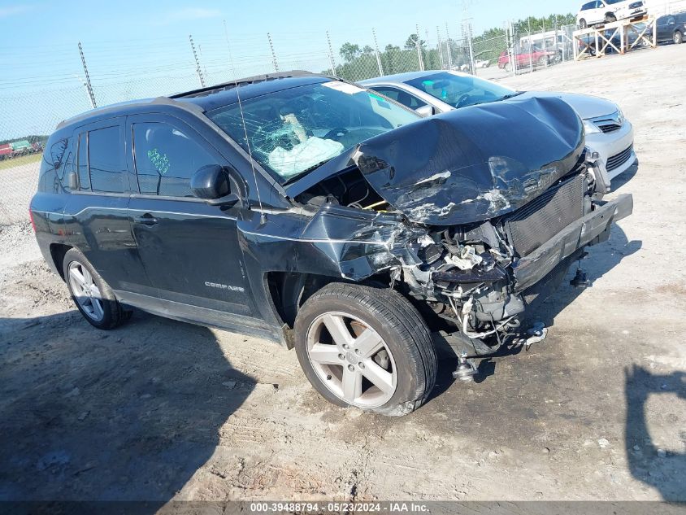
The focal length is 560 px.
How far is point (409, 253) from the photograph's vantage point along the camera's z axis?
3.05 m

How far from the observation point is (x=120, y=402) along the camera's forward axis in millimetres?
4306

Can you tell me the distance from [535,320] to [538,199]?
108 centimetres

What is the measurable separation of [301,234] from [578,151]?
2.04 metres

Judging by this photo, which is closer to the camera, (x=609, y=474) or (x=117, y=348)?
(x=609, y=474)

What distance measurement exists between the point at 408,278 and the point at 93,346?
3.70 meters

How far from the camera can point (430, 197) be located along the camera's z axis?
127 inches

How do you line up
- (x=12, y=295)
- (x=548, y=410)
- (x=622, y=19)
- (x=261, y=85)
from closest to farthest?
(x=548, y=410)
(x=261, y=85)
(x=12, y=295)
(x=622, y=19)

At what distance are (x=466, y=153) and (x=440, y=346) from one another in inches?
47.4

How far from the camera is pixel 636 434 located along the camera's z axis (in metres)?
2.98

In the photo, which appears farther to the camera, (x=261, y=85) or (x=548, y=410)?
(x=261, y=85)

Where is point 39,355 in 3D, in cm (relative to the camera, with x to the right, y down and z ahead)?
(-295, 95, 544)

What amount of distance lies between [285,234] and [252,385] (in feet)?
4.59

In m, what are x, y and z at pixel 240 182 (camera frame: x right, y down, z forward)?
(-0.66, -0.49, 3.64)

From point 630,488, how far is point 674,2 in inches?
1146

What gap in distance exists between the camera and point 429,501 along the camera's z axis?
2.82 metres

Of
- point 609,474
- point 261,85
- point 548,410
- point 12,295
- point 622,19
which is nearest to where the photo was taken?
point 609,474

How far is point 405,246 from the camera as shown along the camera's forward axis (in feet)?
10.1

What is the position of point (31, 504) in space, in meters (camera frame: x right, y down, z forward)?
(-1.84, 1.46, 3.32)

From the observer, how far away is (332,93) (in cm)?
461

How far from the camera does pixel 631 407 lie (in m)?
3.19

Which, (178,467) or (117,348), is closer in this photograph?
(178,467)

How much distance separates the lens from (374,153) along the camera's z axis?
3.40 metres
